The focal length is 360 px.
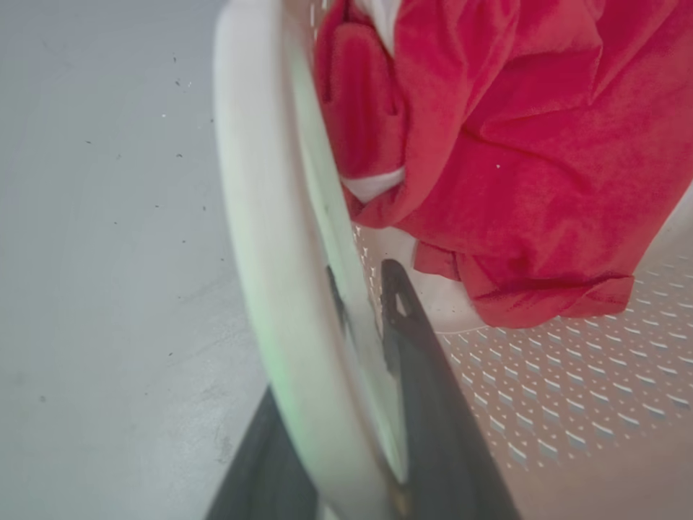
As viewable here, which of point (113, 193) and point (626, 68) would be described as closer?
point (626, 68)

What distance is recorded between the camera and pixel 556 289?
0.684ft

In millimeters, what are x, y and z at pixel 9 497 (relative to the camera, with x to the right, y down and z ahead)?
(-264, 187, 282)

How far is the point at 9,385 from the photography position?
0.263 meters

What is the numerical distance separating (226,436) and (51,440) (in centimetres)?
13.2

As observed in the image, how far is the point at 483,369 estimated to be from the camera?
0.204 metres

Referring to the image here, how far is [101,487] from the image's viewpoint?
27.5cm

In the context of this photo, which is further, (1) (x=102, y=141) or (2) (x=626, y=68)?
(1) (x=102, y=141)

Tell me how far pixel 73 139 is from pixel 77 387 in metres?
0.171

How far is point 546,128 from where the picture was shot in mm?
170

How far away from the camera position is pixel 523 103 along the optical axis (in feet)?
0.532

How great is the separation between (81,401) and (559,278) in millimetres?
336

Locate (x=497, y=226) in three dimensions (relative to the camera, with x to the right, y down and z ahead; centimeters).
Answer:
(8.7, -1.9, 19.6)

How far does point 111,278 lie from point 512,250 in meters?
0.260

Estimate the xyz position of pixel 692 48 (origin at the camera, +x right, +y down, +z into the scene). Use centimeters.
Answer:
(17.0, -10.4, 15.0)

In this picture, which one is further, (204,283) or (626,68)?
(204,283)

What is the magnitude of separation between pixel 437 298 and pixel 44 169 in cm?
26.9

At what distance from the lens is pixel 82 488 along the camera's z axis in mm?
278

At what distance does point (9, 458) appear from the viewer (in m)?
0.275

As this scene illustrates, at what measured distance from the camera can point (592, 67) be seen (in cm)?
14.8
